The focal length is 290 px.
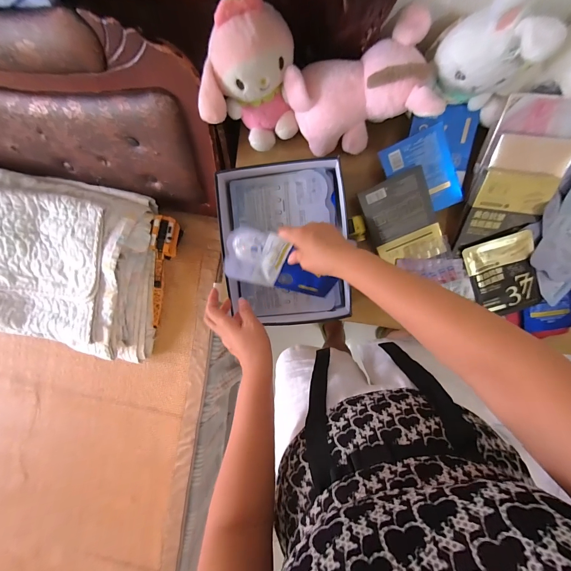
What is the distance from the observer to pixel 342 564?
0.189m

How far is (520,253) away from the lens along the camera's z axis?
22.29 inches

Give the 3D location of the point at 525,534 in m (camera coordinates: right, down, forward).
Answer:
(0.140, 0.145, 0.171)

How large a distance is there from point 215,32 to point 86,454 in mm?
1123

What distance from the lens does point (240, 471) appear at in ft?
1.214

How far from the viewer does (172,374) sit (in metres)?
0.825

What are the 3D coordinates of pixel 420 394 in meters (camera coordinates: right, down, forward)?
(0.186, 0.150, 0.402)

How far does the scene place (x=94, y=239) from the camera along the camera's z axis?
66.2cm

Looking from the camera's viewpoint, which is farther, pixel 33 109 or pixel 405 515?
pixel 33 109

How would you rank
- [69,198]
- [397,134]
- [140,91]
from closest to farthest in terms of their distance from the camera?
[140,91] → [397,134] → [69,198]

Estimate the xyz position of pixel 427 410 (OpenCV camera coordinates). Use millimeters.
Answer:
(180, 159, 373)

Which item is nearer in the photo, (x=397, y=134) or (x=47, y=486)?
(x=397, y=134)

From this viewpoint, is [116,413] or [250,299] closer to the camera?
[250,299]

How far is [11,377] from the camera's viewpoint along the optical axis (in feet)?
2.873

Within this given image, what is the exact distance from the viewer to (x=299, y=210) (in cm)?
57.4

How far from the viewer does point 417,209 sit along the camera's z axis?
1.886ft

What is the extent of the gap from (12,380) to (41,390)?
11.3 cm

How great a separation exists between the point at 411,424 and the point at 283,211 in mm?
416

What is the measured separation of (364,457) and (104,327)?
25.60 inches

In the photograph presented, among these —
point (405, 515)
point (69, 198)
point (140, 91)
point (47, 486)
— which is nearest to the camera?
point (405, 515)

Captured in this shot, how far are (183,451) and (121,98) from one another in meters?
0.873

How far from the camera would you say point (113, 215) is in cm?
67.1

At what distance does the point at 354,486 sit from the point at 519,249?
54.3cm
